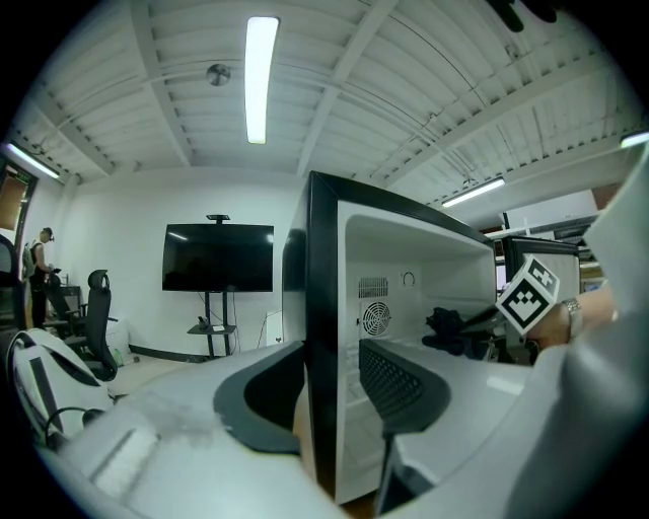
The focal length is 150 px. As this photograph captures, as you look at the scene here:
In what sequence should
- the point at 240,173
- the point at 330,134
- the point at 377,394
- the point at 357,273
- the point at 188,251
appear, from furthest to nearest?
1. the point at 240,173
2. the point at 330,134
3. the point at 188,251
4. the point at 357,273
5. the point at 377,394

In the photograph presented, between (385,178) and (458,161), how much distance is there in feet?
4.195

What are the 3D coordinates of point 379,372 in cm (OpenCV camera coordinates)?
(2.7, 6.0, 7.1)

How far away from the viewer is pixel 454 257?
307 millimetres

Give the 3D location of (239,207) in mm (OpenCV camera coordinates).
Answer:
(-1272, -798, 1892)

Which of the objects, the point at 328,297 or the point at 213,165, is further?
the point at 213,165

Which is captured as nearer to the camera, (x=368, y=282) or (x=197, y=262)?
(x=368, y=282)

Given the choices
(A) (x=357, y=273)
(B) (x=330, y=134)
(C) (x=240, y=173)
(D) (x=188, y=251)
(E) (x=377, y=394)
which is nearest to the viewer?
(E) (x=377, y=394)

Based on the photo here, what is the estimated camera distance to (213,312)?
153.6cm

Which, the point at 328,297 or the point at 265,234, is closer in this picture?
the point at 328,297

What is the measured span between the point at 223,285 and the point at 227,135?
1929 mm

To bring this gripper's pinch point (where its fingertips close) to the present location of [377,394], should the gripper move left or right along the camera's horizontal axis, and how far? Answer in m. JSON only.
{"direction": "right", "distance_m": 0.019}

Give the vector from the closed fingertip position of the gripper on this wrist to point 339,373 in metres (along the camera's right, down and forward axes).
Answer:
(-0.002, 0.027, -0.011)

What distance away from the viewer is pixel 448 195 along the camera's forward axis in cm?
267.5

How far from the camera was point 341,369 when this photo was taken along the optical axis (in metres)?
0.103

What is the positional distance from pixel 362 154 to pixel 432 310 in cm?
236.9

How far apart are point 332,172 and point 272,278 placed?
2.024 meters

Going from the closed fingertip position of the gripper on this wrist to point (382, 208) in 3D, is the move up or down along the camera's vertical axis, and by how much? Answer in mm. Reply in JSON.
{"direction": "up", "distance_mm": 102}

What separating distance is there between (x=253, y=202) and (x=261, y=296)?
1.326 metres

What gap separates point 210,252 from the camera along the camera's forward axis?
1345 millimetres

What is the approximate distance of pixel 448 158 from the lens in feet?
5.256

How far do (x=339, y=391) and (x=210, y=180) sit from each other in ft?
9.140

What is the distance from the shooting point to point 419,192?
2730mm

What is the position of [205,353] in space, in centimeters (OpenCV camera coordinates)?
(-162.6, 116.4, 148.8)

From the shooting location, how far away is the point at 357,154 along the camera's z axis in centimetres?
195.6

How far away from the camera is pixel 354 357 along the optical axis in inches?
9.19

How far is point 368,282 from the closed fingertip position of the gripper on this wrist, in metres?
0.261
